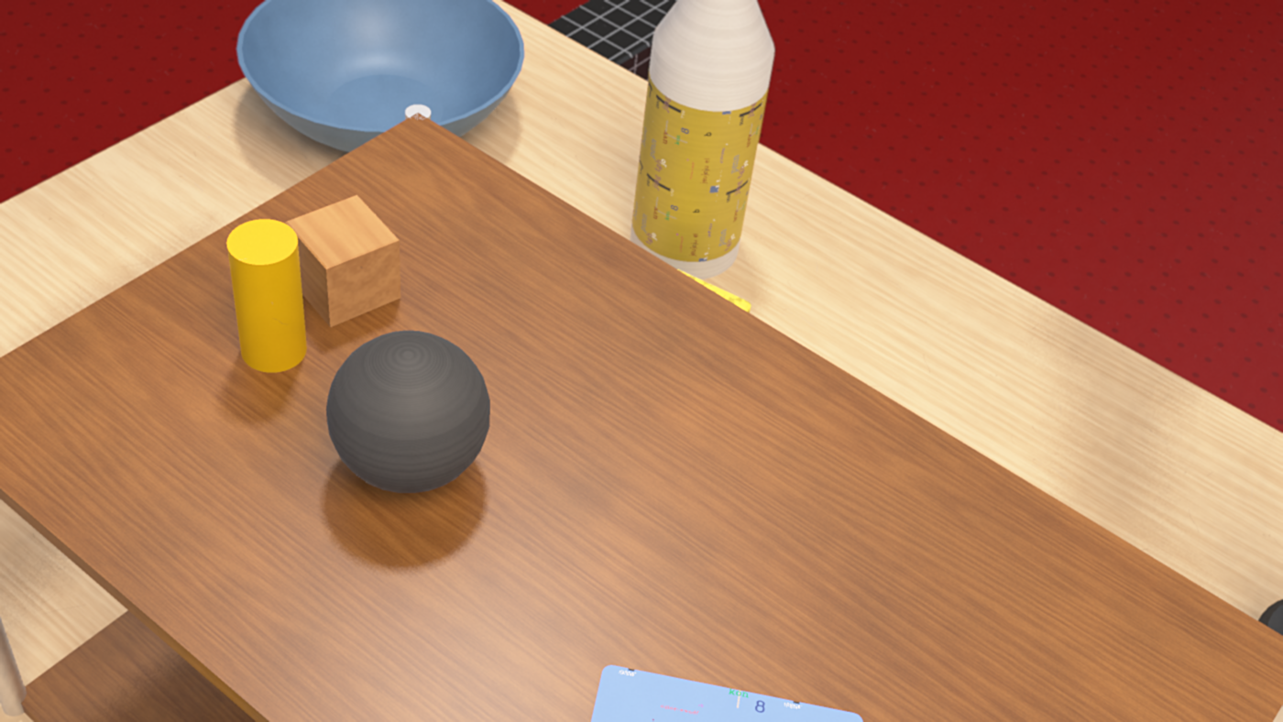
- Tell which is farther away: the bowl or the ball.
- The bowl
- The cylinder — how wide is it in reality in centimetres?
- 2.4 cm
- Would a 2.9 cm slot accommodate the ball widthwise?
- No
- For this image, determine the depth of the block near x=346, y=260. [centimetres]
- 58.6 cm
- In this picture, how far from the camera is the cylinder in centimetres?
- 55.6 cm
